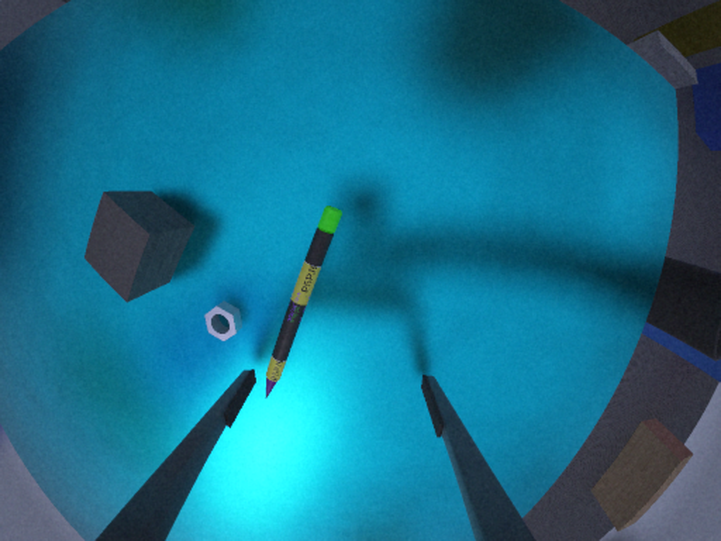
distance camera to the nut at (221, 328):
13.5 centimeters
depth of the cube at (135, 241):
9.4 centimeters
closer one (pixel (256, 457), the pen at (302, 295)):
the pen at (302, 295)
